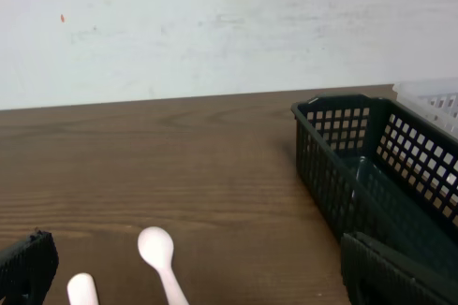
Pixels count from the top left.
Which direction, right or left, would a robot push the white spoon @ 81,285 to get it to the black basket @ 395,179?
right
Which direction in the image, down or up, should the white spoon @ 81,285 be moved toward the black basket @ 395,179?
up
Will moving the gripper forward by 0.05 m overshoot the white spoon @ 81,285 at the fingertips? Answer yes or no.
no
